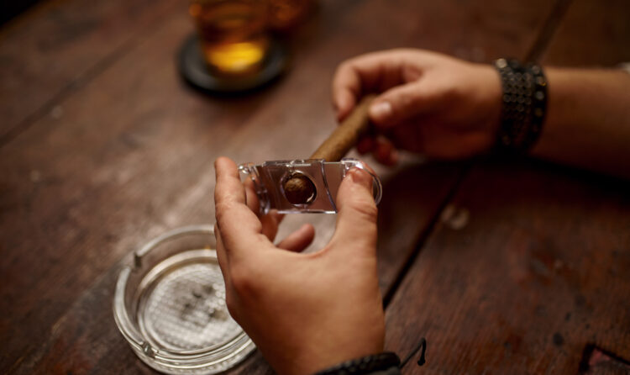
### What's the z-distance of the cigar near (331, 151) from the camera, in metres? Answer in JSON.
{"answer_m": 0.352}

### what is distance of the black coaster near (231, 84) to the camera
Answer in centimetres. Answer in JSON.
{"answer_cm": 51.6}

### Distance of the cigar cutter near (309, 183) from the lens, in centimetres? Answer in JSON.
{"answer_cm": 34.2}

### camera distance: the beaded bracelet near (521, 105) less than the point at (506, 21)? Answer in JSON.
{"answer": true}

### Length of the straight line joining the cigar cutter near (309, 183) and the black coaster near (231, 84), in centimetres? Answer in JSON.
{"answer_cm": 21.0}

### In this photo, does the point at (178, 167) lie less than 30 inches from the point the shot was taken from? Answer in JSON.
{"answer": true}

